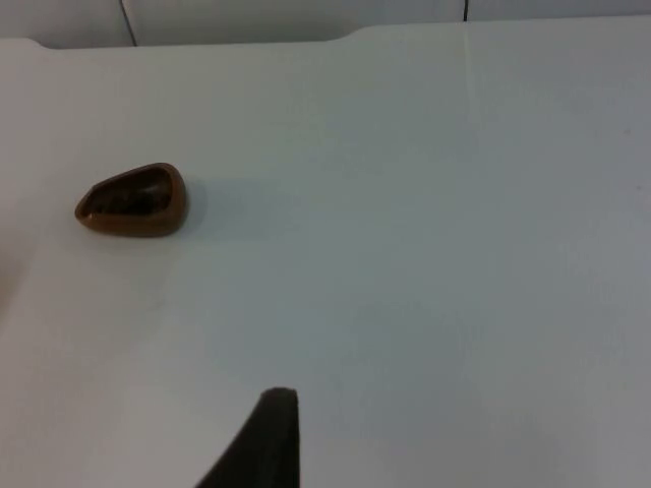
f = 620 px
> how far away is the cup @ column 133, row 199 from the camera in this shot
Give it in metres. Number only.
0.559
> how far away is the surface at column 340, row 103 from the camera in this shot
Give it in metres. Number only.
0.644
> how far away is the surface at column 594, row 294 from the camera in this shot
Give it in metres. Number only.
0.465
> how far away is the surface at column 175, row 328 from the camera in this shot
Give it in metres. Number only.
0.476
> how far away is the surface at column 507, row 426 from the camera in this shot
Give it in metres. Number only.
0.404
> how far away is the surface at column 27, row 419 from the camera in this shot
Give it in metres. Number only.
0.437
